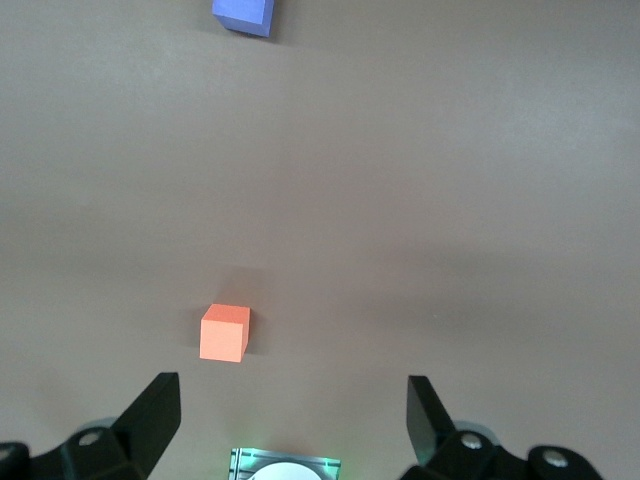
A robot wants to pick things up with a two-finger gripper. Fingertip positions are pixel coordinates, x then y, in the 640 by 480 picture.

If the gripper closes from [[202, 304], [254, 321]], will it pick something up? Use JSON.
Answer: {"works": true}

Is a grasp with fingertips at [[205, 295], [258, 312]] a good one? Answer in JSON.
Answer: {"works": false, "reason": "slips"}

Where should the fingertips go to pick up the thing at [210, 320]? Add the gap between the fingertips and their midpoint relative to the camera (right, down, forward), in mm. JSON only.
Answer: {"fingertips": [[197, 336], [254, 337]], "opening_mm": 88, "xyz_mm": [-149, 147, 594]}

